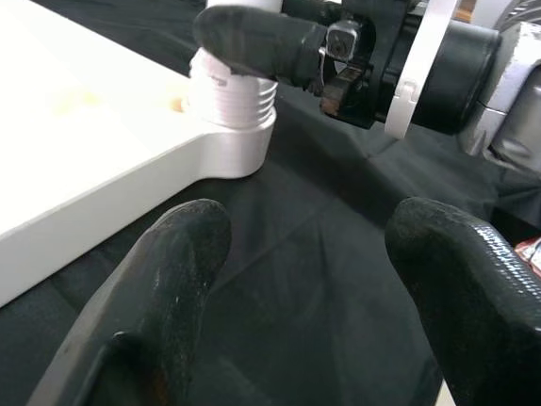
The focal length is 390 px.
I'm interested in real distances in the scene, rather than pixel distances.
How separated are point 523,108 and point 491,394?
0.117 meters

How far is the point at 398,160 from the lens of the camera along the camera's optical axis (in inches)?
11.64

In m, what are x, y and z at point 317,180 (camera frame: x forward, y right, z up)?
(0.259, 0.032, 0.015)

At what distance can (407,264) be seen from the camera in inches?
3.52

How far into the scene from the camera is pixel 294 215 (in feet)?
0.755

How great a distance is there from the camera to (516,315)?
0.057 meters

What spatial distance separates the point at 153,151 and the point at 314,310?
4.27 inches

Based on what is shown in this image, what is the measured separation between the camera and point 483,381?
6.2 centimetres

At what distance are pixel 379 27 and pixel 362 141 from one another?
15.9 centimetres

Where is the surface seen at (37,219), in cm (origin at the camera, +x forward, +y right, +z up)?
(14.0, -8.6, -0.6)

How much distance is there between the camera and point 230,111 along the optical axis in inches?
8.13

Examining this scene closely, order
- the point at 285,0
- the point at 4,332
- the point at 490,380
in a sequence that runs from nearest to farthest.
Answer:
the point at 490,380 → the point at 4,332 → the point at 285,0

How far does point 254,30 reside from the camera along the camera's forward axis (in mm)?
160

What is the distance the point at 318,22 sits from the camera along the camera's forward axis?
18.7 cm

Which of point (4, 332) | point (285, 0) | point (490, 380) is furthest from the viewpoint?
point (285, 0)

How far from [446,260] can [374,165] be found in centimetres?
21.9

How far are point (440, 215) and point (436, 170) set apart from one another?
0.236 metres

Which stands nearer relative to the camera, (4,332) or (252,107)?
(4,332)

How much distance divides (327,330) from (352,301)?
0.072ft

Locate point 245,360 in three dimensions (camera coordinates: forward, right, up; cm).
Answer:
(15.7, -1.0, -6.5)

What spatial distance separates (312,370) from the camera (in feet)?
0.520

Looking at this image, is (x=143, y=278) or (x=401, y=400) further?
(x=401, y=400)

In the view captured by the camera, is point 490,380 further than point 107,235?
No
